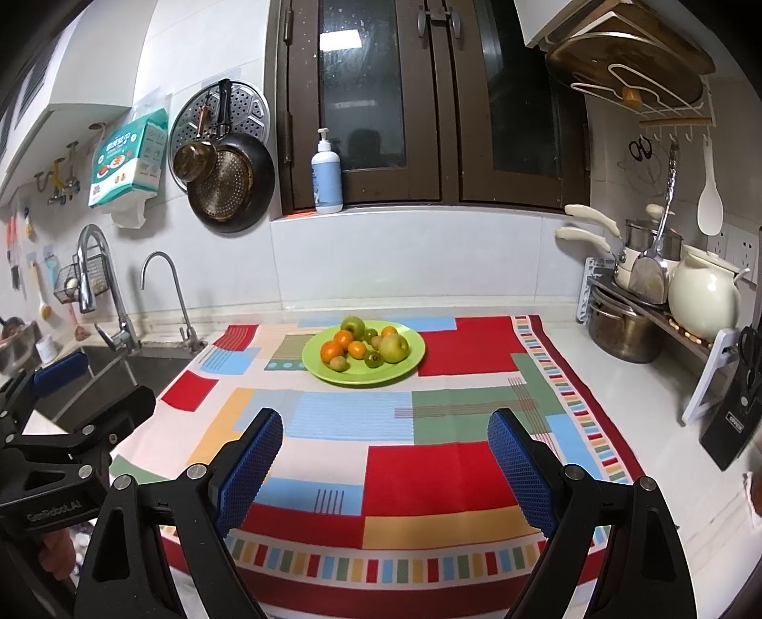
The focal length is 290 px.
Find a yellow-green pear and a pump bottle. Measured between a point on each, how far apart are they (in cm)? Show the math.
Yellow-green pear: at (395, 347), depth: about 47.9 cm
Pump bottle: at (326, 178), depth: about 53.3 cm
Gap across the image: about 36.0 cm
Depth gap = 53.3 - 47.9 = 5.4 cm
Distance = sqrt(gap across the image^2 + depth gap^2) = sqrt(36.0^2 + 5.4^2) = 36.4 cm
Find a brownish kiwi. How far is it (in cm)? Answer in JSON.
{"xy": [339, 363], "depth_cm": 47.8}
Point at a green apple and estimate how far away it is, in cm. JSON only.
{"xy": [352, 326], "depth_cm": 55.3}
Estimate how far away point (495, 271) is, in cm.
60.0
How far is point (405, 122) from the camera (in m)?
0.526
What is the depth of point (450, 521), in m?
0.238
